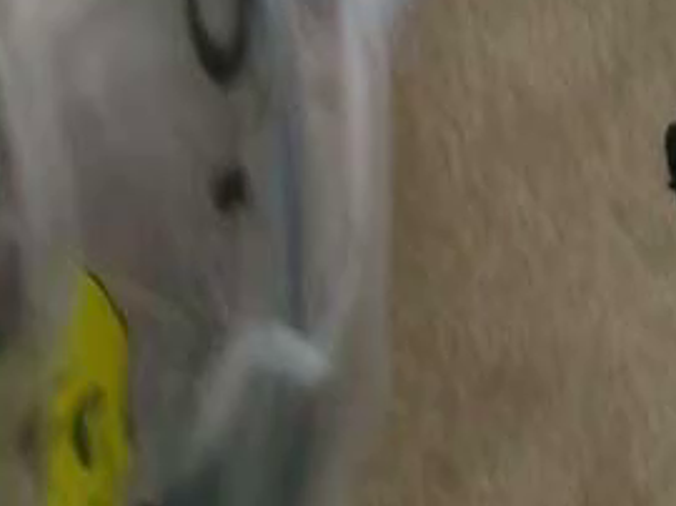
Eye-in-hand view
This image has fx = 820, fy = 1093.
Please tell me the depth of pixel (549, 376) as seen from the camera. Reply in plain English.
I'd say 394 mm.
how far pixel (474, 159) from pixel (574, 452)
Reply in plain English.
approx 115 mm
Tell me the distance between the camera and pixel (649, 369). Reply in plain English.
Approximately 394 mm.
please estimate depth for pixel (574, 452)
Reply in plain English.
384 mm.
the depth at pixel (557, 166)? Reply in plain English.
It's 425 mm away.
